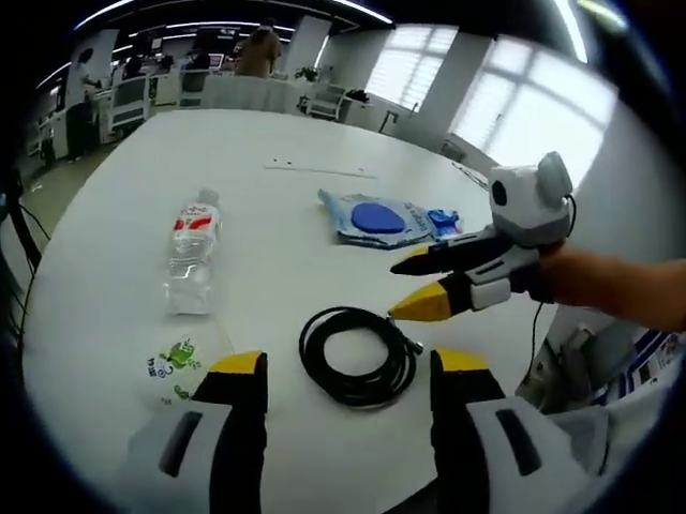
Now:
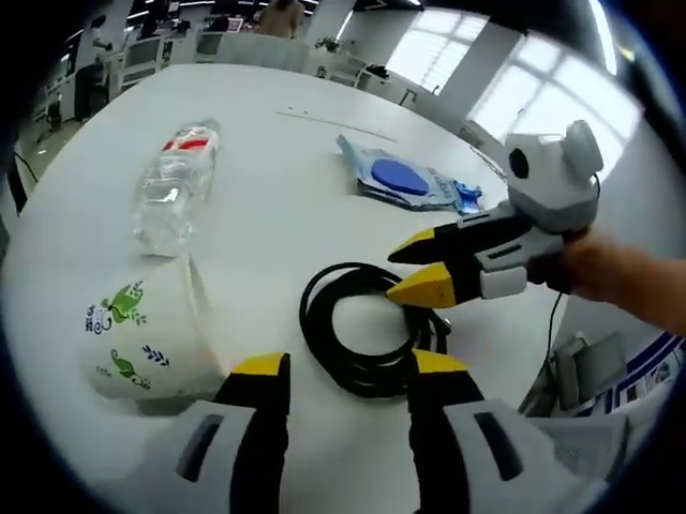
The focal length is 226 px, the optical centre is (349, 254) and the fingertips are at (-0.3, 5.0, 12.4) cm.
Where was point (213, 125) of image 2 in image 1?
[212, 198]
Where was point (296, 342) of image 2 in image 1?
[299, 372]
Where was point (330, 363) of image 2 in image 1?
[326, 384]
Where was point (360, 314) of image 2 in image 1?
[348, 344]
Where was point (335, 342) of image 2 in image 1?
[328, 368]
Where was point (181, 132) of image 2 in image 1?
[187, 210]
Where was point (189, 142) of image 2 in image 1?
[196, 222]
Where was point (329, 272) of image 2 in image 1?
[320, 316]
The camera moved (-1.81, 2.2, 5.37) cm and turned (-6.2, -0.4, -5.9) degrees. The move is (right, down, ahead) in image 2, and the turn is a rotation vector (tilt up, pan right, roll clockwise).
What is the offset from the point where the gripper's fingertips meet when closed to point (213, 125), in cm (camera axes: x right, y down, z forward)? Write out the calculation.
Same point in image 1: (212, 198)
Lens distortion: too large to triangulate
Depth ≈ 17.6 cm
Right of the camera ≈ -14.1 cm
Down from the camera ≈ -13.5 cm
Offset = (right, down, depth) - fingertips = (-14.1, -13.5, 17.6) - (-0.3, 5.0, 12.4) = (-13.8, -18.5, 5.2) cm
Would the fingertips close on that exact spot? no
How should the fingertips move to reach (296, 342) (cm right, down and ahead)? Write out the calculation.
Same point in image 1: (299, 372)
Lens distortion: too large to triangulate
Depth ≈ 14.1 cm
Right of the camera ≈ -3.6 cm
Down from the camera ≈ 5.9 cm
Offset = (right, down, depth) - fingertips = (-3.6, 5.9, 14.1) - (-0.3, 5.0, 12.4) = (-3.3, 0.9, 1.7) cm
Would the fingertips close on that exact spot? no
